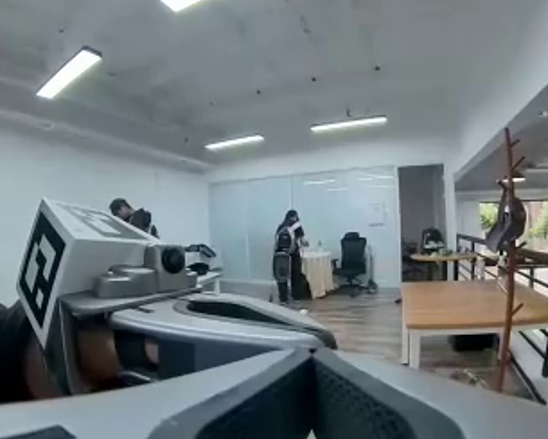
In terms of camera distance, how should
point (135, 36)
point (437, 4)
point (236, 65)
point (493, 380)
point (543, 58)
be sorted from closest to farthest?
point (543, 58) → point (493, 380) → point (437, 4) → point (135, 36) → point (236, 65)

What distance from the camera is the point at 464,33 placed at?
2548mm

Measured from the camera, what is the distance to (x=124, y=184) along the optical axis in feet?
15.630

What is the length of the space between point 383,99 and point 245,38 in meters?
2.603

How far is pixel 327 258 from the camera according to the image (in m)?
4.500

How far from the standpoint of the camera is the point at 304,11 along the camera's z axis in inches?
103.71

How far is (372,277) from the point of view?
4742mm

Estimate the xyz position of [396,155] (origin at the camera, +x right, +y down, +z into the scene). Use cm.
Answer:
(223.1, -120.2, 463.5)

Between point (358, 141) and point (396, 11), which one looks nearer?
point (396, 11)

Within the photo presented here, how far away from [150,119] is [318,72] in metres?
3.130

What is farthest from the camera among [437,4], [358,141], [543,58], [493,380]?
[358,141]

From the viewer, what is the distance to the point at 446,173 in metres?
4.270

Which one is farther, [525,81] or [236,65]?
[236,65]

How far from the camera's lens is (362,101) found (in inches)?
176.37

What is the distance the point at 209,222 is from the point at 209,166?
1.266 metres

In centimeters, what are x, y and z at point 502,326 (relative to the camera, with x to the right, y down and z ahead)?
(112.5, 54.2, 102.0)

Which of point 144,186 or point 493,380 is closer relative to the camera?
point 493,380

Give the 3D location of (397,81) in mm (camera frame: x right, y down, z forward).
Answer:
(1971, -2289, 3903)

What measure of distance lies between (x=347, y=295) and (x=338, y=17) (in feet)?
13.119

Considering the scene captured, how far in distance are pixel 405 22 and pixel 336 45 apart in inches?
37.17

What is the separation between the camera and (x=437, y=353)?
81.92 inches

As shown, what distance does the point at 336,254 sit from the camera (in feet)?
16.527

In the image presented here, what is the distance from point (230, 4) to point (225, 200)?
13.448 ft
